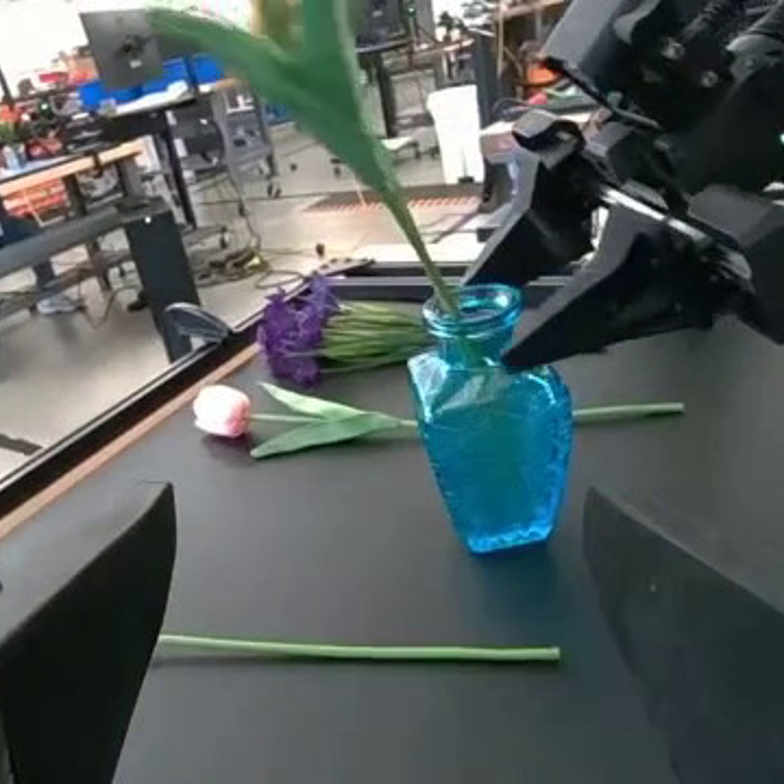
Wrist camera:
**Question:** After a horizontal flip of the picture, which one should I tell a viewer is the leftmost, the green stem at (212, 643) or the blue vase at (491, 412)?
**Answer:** the blue vase

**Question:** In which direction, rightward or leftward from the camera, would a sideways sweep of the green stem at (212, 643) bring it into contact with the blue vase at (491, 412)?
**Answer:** rightward

